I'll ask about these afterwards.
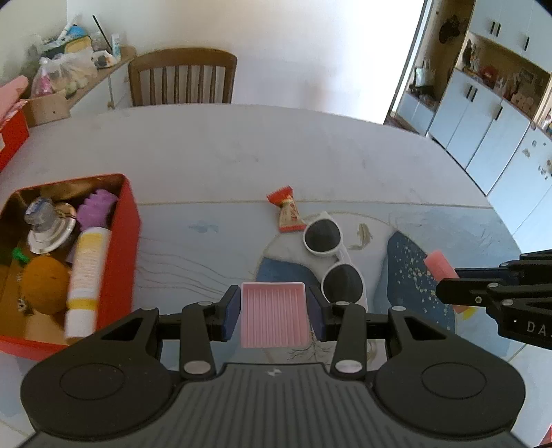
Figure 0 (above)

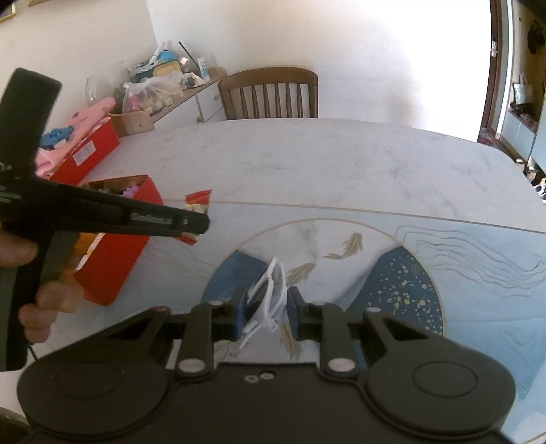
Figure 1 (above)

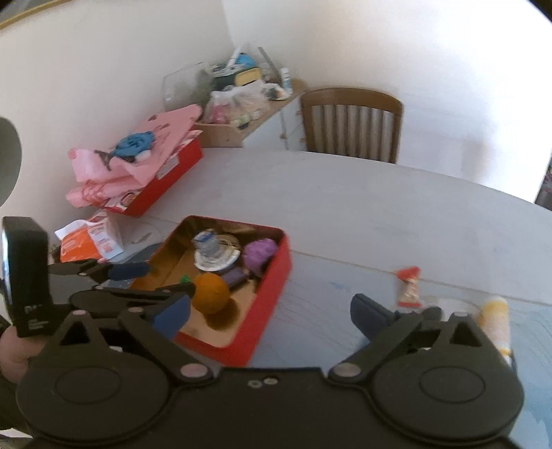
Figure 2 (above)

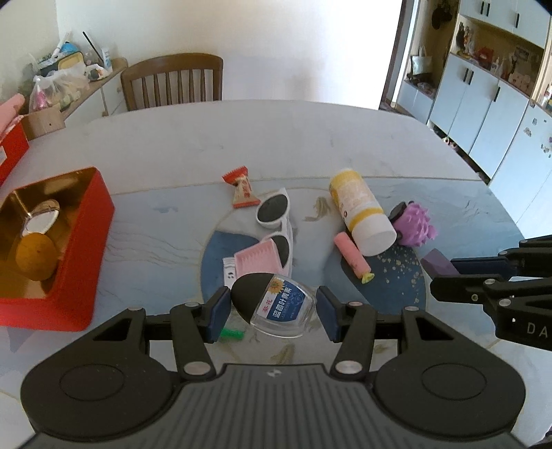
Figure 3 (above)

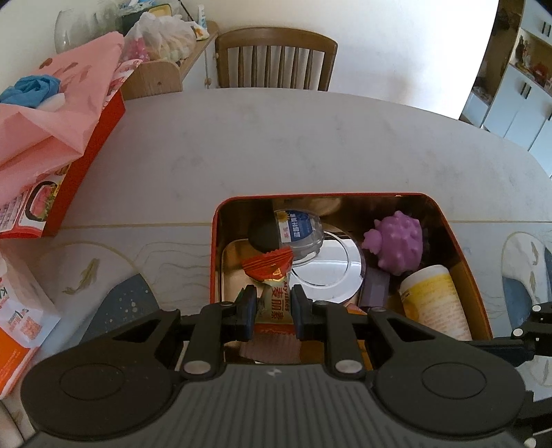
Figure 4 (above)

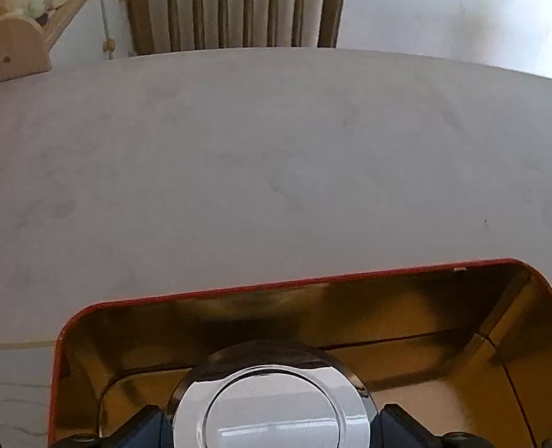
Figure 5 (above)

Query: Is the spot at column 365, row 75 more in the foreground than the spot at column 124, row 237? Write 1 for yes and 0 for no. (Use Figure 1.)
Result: 0
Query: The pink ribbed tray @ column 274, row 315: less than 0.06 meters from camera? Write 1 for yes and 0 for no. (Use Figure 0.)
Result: 0
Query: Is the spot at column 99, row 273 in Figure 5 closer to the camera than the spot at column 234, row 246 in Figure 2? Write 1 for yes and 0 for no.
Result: 1
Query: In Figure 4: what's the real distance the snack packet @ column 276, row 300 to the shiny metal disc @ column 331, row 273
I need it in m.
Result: 0.054 meters.
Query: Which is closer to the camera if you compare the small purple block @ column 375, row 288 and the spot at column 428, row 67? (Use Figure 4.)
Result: The small purple block @ column 375, row 288.
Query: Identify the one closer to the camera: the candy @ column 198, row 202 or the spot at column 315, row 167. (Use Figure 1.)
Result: The candy @ column 198, row 202.
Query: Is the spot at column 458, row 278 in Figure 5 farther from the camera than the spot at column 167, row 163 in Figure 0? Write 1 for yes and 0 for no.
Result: 0
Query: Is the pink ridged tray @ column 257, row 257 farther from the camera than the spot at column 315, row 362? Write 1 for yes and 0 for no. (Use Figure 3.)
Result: 1
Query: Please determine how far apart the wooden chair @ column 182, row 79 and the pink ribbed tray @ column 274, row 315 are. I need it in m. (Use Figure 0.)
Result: 1.101 meters.
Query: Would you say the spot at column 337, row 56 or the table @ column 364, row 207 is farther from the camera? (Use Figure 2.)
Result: The spot at column 337, row 56.
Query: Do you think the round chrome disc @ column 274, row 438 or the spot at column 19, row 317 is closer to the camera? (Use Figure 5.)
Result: The round chrome disc @ column 274, row 438.
